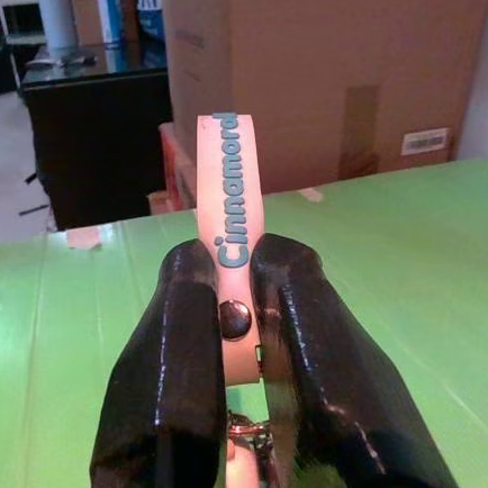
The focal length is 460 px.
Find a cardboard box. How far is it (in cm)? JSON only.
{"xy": [346, 51], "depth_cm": 51.1}
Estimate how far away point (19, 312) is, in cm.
37.2
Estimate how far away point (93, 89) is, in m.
0.870
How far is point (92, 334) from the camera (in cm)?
34.4
